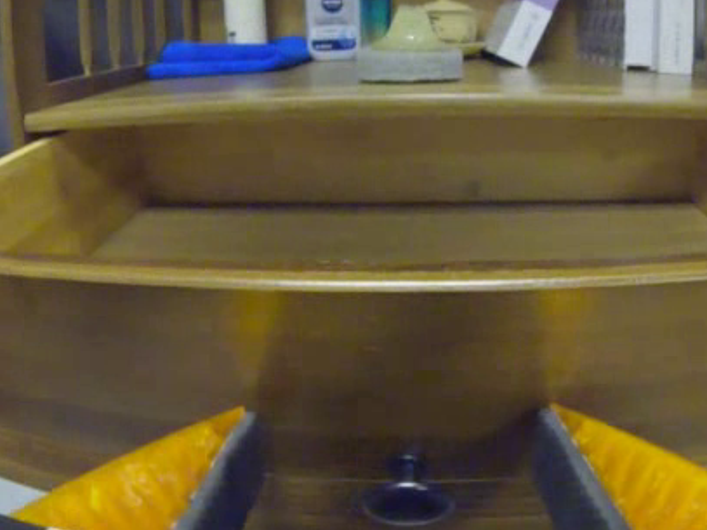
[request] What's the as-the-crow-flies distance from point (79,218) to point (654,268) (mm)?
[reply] Roughly 376 millimeters.
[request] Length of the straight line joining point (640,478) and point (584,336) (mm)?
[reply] Roughly 44 millimeters.
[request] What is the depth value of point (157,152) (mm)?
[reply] Roughly 445 millimeters.
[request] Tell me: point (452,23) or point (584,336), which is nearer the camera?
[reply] Point (584,336).
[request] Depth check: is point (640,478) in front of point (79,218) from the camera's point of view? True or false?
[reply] True.
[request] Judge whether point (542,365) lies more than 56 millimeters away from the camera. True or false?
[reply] True.
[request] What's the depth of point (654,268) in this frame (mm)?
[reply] Roughly 122 millimeters.
